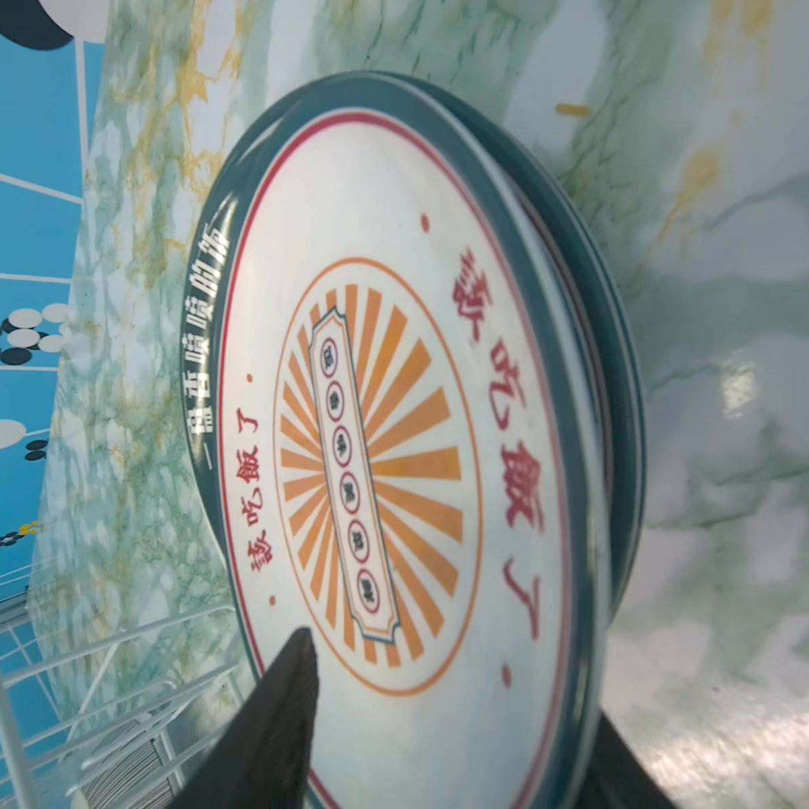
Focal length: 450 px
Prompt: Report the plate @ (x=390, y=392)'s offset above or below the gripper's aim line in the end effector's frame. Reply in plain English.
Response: I'd say 3.3 cm up.

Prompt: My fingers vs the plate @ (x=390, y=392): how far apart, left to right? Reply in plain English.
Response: Just about 0.5 cm left.

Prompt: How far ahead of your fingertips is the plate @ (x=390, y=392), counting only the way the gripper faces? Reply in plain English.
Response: 4.8 cm from the fingertips.

